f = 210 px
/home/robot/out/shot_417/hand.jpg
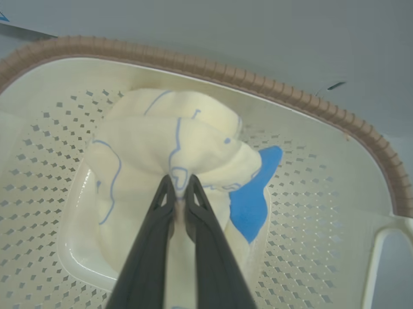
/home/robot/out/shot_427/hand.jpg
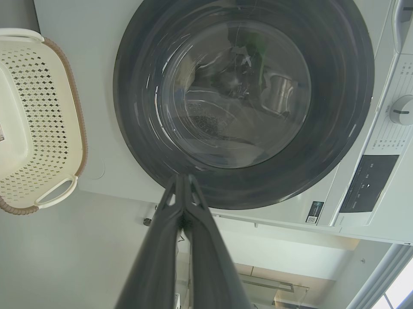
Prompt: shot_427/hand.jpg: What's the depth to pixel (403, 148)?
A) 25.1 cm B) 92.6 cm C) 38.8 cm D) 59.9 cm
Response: C

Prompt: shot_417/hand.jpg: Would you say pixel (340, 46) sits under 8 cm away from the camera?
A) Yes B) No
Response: B

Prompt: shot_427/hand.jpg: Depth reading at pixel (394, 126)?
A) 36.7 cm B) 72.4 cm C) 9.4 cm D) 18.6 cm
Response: A

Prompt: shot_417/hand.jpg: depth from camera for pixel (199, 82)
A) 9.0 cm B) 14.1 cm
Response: B

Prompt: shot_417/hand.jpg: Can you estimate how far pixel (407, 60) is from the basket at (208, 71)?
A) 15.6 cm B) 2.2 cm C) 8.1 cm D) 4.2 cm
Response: A

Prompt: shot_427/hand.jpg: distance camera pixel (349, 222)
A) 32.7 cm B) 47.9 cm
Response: B

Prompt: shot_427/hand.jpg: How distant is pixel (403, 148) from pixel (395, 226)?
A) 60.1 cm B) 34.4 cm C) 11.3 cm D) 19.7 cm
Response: D

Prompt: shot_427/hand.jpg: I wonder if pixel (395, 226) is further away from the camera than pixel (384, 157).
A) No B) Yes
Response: B

